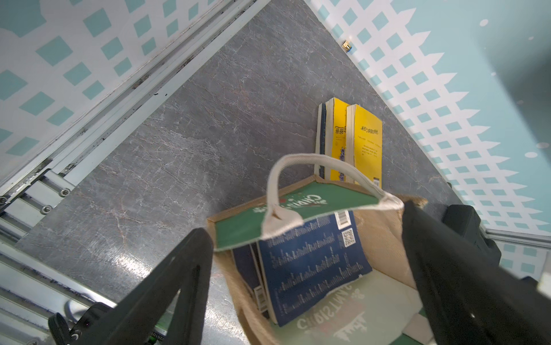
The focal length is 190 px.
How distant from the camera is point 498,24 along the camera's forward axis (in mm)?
356

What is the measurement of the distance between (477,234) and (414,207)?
79.7cm

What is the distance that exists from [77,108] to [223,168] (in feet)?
0.774

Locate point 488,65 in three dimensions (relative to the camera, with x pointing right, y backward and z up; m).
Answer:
(0.440, -0.396, 0.194)

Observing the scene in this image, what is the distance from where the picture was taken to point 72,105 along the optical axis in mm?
283

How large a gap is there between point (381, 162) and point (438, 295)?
1.512 feet

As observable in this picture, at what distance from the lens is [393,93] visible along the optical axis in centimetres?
52.8

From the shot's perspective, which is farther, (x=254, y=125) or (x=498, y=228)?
(x=498, y=228)

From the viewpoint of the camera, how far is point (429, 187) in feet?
2.009

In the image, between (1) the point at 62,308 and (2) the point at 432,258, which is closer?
(2) the point at 432,258

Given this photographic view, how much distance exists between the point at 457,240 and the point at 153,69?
1.391ft

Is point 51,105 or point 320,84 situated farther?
point 320,84

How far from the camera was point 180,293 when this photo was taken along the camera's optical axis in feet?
0.267

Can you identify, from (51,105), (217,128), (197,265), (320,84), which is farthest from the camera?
(320,84)

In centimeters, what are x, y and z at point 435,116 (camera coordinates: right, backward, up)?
(42.6, -51.1, 12.3)

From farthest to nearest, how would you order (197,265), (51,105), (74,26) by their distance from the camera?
(51,105)
(74,26)
(197,265)

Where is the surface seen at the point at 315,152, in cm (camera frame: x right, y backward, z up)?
(9.9, -47.8, 3.3)

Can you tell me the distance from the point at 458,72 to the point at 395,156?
0.225 m

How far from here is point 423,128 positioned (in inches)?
21.46

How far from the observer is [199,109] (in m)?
0.394

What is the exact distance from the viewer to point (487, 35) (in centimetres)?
37.3

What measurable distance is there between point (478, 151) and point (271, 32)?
24.08 inches

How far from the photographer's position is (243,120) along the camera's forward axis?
1.416ft
